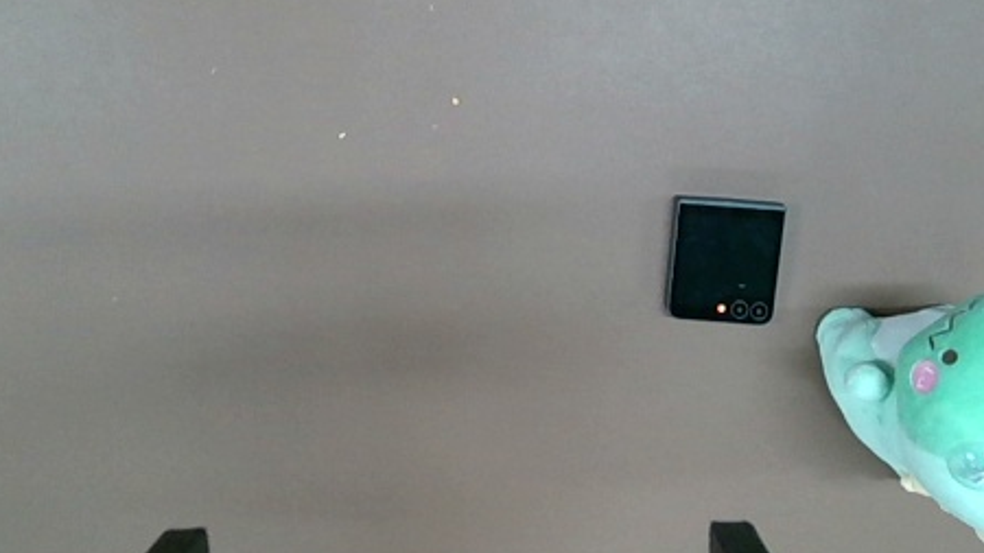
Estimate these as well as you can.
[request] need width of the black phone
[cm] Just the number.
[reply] 7.3
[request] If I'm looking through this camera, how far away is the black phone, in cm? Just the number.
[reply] 56.8
